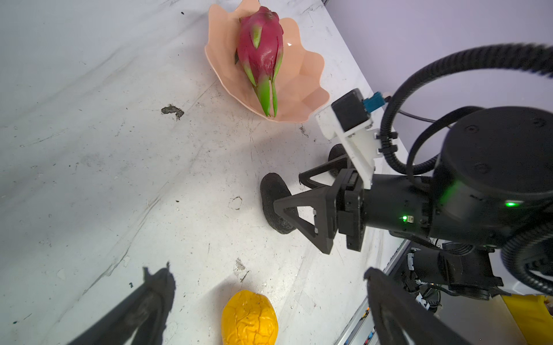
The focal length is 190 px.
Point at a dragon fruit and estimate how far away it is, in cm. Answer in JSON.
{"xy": [260, 42], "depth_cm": 31.7}
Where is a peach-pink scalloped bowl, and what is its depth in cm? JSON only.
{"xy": [302, 96], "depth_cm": 40.5}
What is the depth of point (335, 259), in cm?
36.2
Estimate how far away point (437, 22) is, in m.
0.487
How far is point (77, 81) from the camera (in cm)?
26.2
